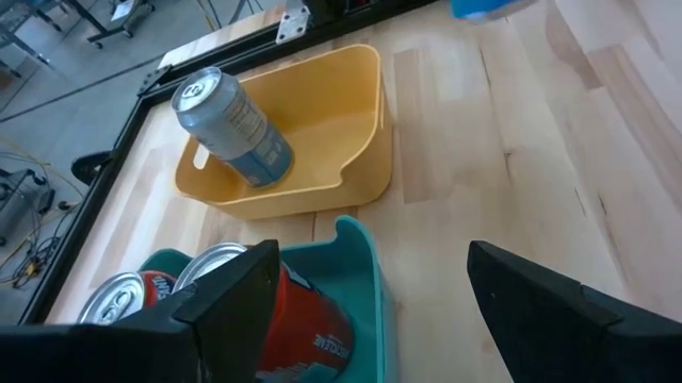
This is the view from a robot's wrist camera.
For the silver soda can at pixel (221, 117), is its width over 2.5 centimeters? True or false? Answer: True.
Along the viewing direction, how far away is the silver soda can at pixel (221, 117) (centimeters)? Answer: 29.6 centimeters.
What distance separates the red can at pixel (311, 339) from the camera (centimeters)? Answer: 19.7 centimeters.
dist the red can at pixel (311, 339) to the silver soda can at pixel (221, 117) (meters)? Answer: 0.200 meters.
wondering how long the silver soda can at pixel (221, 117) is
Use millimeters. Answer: 129 millimeters.
